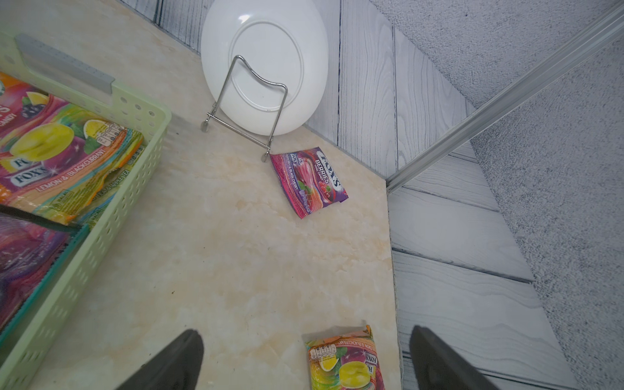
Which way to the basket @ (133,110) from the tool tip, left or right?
Compared with the jaws, the basket @ (133,110) is off to the left.
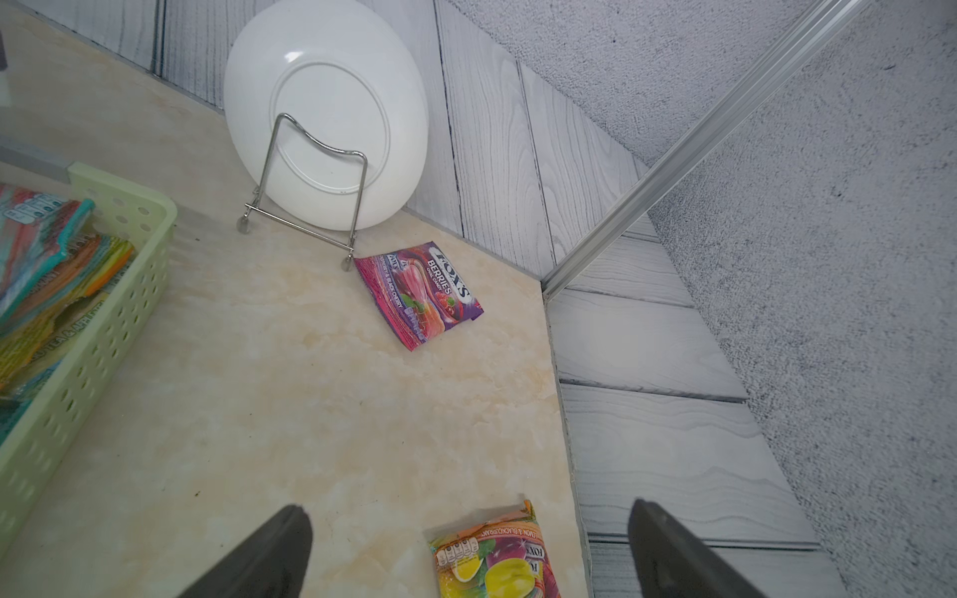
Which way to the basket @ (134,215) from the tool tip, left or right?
Compared with the jaws, the basket @ (134,215) is off to the left.
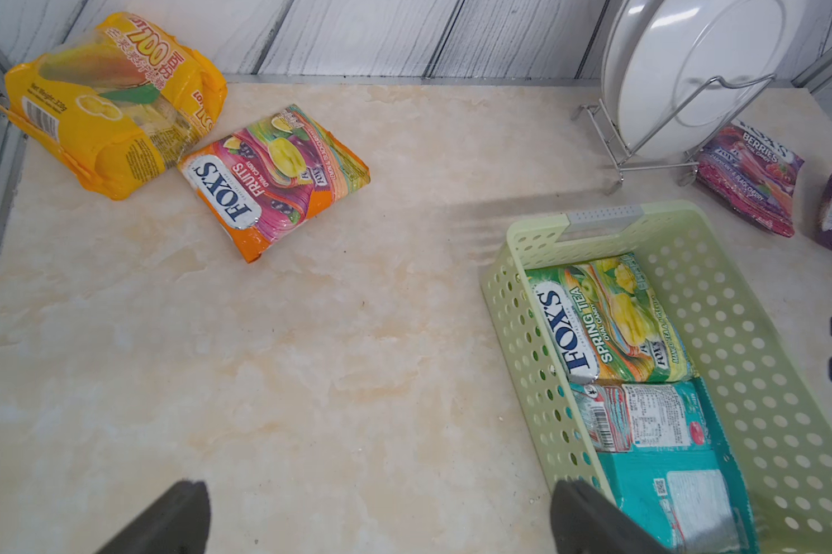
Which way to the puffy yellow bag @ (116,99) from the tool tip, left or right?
Compared with the jaws, the puffy yellow bag @ (116,99) is off to the left.
